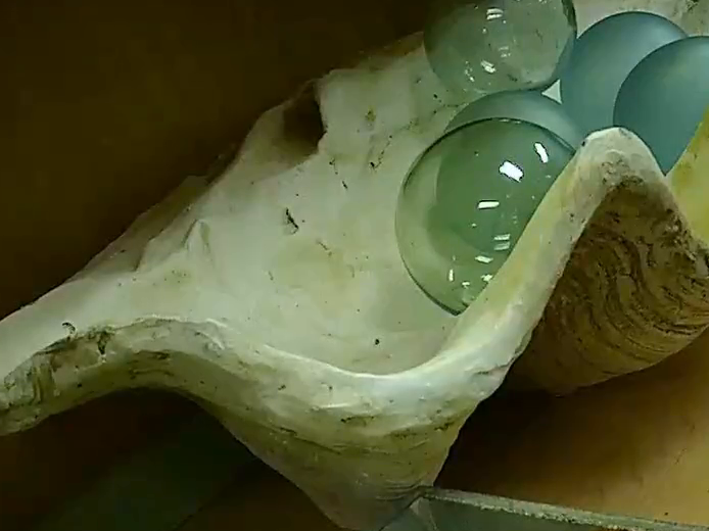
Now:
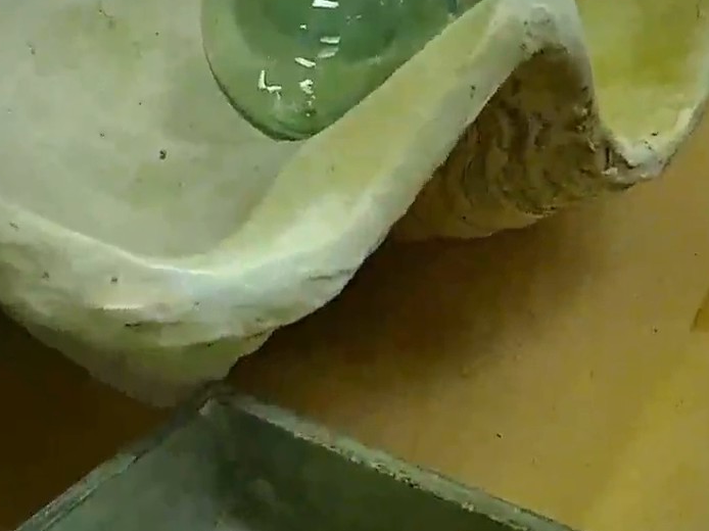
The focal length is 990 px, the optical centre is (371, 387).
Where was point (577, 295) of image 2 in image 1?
out of view
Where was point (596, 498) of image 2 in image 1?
out of view
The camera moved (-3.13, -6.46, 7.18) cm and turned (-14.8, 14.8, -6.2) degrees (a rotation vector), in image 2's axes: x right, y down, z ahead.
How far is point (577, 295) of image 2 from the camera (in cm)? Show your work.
In image 1: out of view, so can't triangulate
Depth ≈ 39.7 cm
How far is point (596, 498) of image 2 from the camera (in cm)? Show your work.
In image 1: out of view, so can't triangulate
Depth ≈ 30.9 cm
